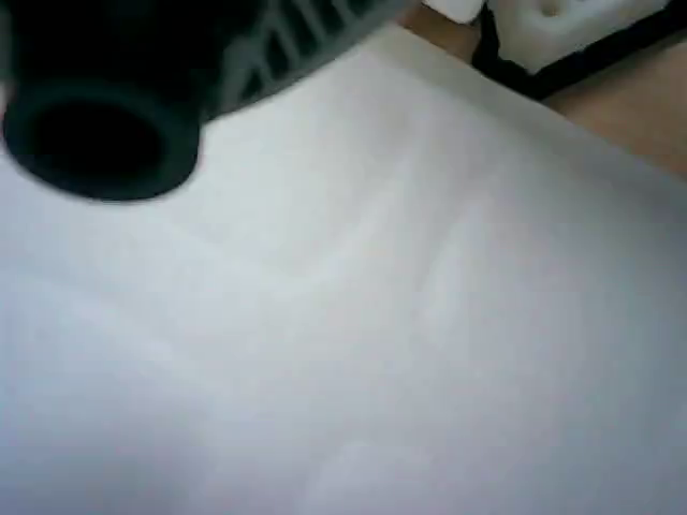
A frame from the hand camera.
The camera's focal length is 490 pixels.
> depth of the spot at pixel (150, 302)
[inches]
8.3 inches
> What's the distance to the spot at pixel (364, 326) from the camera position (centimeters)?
21.7 centimeters
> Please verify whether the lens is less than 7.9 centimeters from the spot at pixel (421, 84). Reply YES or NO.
NO
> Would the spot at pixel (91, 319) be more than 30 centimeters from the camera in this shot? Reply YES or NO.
NO
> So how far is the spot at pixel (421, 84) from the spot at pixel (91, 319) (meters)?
0.168 meters
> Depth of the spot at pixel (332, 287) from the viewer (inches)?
8.3 inches
